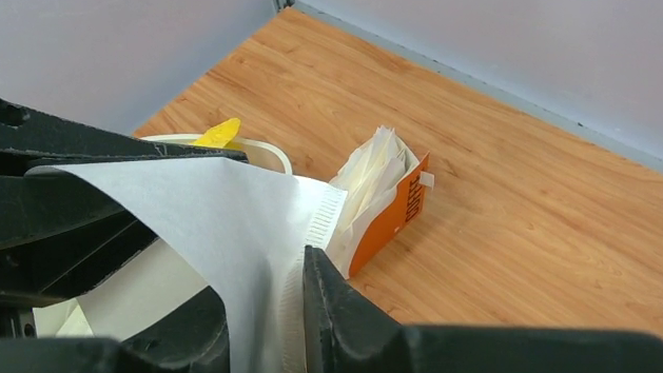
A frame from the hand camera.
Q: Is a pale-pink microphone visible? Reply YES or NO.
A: NO
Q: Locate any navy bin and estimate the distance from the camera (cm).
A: I can't spot any navy bin.
